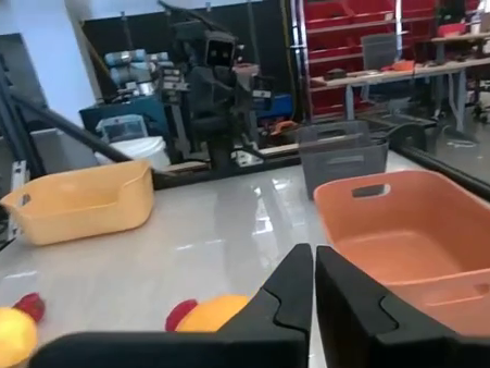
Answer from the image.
### Sideways adjustment for the orange basket seen at (417, 233), in m? Answer in a sentence.
In the left-right direction, the orange basket seen at (417, 233) is displaced from the claw by 0.151 m to the right.

### Relative to the gripper's current aim, how far over and up or down is the yellow lemon-like fruit seen at (0, 336), in m? Answer in a sentence.
The gripper is lined up with the yellow lemon-like fruit seen at (0, 336) once it moves 0.250 m to the left and 0.156 m down.

### Teleop check — nudging the hand 0.57 m forward, would it still be short of the orange basket seen at (417, 233)?
No

### Ignoring left-right and up-down, how far ahead of the fingers along the approach axis is the yellow lemon-like fruit seen at (0, 336), in m? Answer in a sentence.
In the pointing direction, the distance still to close between the jaws and the yellow lemon-like fruit seen at (0, 336) is 0.138 m.

